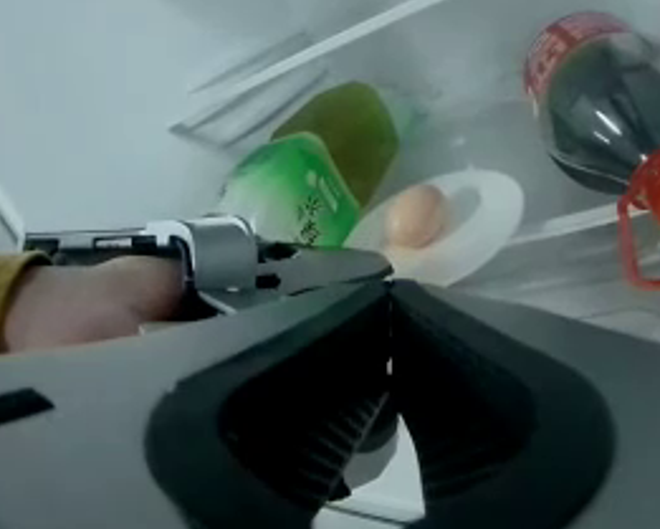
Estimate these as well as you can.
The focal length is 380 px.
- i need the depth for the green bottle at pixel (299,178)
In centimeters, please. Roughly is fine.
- 30 cm.
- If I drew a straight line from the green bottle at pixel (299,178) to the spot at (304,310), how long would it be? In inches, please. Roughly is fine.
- 8 in.
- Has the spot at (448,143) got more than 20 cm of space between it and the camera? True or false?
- True.
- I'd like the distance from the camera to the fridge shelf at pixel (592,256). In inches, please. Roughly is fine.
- 9 in.
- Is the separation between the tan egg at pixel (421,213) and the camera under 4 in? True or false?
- False.
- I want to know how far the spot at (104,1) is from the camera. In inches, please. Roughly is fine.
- 10 in.
